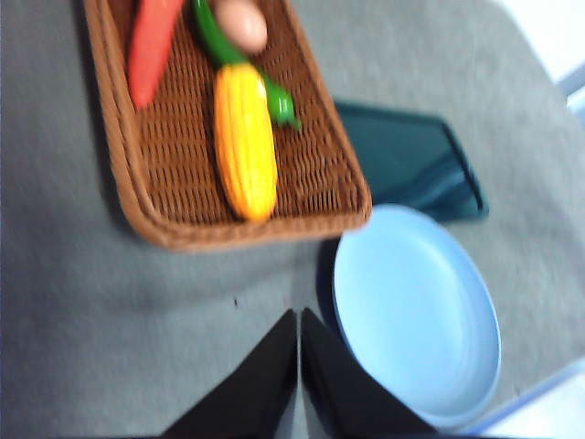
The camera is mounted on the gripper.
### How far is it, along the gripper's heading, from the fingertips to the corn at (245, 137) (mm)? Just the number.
214

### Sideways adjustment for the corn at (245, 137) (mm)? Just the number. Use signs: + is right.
-42

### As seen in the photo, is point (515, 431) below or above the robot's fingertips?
Below.

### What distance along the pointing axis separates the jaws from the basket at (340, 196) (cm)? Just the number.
23.6

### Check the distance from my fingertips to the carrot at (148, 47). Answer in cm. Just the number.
29.1

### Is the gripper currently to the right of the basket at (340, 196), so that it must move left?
No.

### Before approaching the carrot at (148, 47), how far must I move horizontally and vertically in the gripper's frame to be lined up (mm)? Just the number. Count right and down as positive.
(-120, -84)

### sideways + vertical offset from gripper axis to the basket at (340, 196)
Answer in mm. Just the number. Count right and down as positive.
(34, 35)

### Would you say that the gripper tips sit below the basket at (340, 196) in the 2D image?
Yes.

